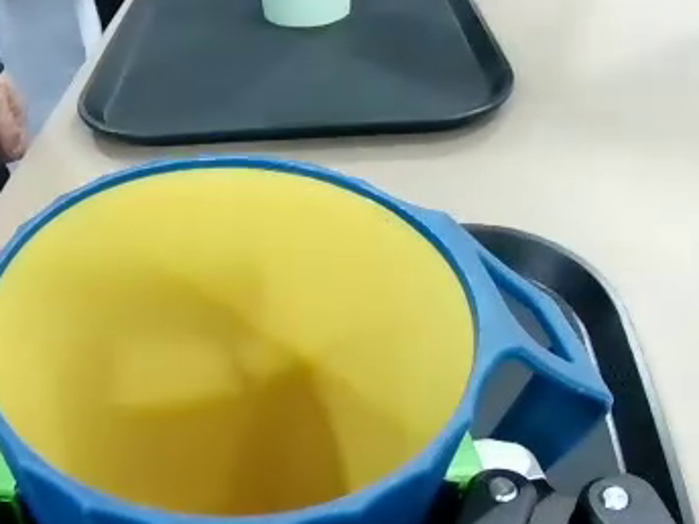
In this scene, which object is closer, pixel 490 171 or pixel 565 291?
pixel 565 291

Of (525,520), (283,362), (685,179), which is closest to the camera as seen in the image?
(525,520)

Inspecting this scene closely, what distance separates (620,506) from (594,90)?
0.384 meters

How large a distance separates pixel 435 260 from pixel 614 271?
21.8 cm

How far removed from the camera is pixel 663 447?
0.225 metres

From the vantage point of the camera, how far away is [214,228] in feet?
0.438

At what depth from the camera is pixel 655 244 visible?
1.065 ft

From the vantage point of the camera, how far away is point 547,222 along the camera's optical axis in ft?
1.114

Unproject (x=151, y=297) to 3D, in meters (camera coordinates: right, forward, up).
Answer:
(-0.037, 0.135, -0.007)

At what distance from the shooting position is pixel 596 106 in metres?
0.421

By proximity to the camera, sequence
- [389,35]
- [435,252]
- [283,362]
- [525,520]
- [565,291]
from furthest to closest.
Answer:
[389,35] → [565,291] → [283,362] → [435,252] → [525,520]

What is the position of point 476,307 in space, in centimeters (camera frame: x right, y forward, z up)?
(1.9, 11.0, -0.7)

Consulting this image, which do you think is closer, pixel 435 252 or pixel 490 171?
pixel 435 252

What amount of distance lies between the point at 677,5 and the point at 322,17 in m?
0.302

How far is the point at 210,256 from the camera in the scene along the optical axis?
5.35 inches

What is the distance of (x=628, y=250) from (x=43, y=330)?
0.896 feet

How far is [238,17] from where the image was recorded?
1.740 feet

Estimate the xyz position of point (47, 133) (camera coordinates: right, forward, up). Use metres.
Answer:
(-0.183, 0.418, 0.078)

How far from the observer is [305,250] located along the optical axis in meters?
0.135

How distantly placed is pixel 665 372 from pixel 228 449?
0.616ft

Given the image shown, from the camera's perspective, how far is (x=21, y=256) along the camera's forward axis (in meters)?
0.110

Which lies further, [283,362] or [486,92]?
[486,92]

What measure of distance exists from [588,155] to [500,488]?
312 millimetres
